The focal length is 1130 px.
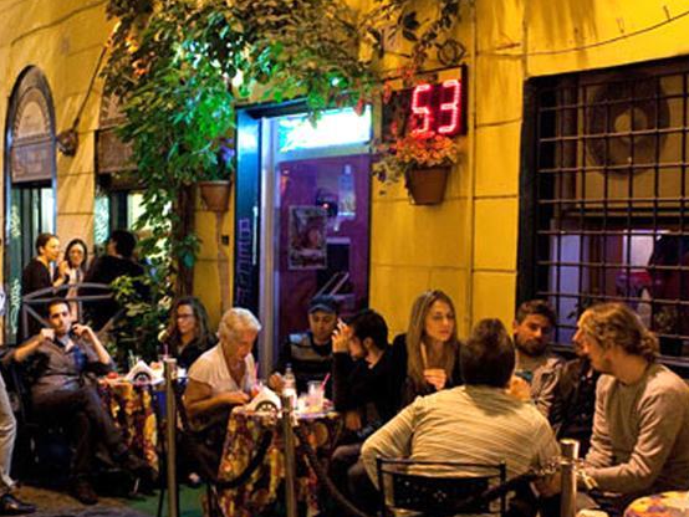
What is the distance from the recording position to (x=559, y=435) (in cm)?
629

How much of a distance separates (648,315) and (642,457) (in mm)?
2036

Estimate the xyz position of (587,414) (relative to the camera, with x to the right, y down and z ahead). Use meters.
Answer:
(1.34, 0.86, 6.18)

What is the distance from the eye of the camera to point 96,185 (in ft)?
42.3

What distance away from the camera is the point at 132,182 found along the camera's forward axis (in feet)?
39.7

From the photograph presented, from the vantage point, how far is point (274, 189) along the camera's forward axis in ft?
34.8

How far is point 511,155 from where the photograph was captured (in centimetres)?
759

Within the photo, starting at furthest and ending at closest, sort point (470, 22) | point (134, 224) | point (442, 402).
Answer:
point (134, 224) > point (470, 22) > point (442, 402)

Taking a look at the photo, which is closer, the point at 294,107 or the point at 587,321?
the point at 587,321

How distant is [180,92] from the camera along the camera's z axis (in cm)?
958

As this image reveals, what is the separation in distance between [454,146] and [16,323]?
23.8 ft

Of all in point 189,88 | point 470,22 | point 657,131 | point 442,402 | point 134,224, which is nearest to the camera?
point 442,402

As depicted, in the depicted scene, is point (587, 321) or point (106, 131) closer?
point (587, 321)

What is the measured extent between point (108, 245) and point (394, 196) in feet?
13.0

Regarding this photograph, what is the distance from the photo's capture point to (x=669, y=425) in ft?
16.1

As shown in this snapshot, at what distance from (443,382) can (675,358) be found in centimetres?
141

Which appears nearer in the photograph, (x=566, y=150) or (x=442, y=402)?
(x=442, y=402)

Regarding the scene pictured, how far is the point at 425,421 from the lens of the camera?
4.86 meters

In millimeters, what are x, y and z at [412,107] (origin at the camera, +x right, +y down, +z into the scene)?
(494, -1097, 8302)

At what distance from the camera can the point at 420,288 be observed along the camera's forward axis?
27.2ft

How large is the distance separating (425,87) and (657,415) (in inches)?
153

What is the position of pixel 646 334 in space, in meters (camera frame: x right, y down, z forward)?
(1.36, 0.35, 5.08)

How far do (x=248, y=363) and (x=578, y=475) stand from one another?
112 inches
